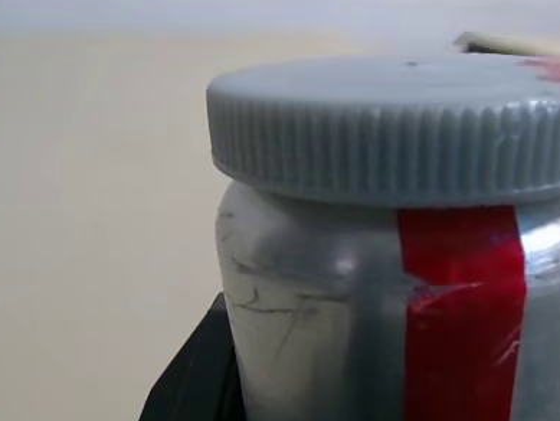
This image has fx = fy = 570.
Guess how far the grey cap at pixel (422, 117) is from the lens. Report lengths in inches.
That's 2 inches.
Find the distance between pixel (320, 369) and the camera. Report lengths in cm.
It's about 7 centimeters away.
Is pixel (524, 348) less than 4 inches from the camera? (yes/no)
Yes
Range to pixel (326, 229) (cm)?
Maybe 7 centimeters.
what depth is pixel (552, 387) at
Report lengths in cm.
It's about 7 centimeters away.
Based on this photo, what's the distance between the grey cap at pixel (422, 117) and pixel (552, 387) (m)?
Roughly 0.04 meters.
